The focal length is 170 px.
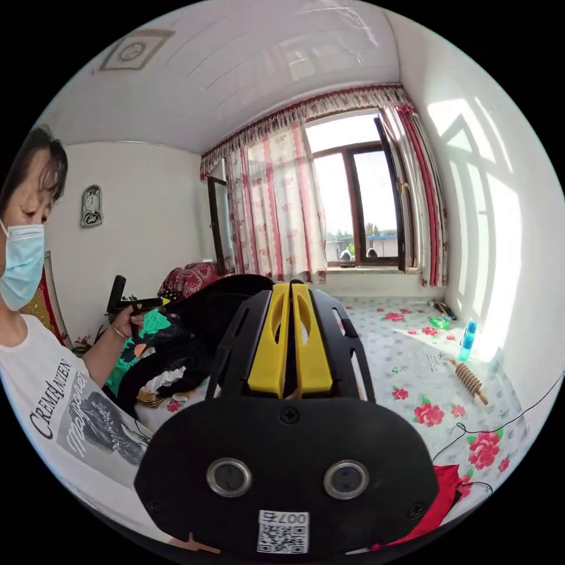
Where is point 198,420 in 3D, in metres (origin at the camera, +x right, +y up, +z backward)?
(-0.029, -0.044, -0.041)

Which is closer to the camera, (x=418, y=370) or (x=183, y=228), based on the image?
(x=418, y=370)

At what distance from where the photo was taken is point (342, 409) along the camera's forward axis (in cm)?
4.5

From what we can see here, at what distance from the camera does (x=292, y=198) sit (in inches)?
78.13

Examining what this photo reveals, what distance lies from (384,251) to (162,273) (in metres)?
3.269

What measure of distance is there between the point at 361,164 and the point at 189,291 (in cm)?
286.9

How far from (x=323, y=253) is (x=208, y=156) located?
2.850 m

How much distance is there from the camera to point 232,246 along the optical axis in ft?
8.588

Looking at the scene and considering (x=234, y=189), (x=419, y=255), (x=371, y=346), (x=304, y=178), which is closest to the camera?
(x=371, y=346)

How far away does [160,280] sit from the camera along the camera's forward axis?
7.174 feet

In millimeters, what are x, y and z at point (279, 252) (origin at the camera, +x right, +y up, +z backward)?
(-64, 529, -2294)

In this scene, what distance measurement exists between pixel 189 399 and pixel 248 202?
8.260ft

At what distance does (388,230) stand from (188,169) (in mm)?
3434

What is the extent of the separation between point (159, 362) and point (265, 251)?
1.938m

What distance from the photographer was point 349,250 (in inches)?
83.43

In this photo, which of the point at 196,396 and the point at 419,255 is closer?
the point at 196,396

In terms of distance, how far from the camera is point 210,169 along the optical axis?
2.401 m

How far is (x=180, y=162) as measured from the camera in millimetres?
2075

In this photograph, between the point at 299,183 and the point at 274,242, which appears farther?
the point at 274,242

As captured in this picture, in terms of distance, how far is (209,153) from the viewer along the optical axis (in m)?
2.334

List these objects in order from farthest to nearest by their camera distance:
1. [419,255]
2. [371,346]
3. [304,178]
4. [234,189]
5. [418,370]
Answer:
1. [234,189]
2. [304,178]
3. [419,255]
4. [371,346]
5. [418,370]

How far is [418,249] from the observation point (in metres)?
1.521

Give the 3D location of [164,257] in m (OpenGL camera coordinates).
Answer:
(-1.891, 0.519, -2.192)
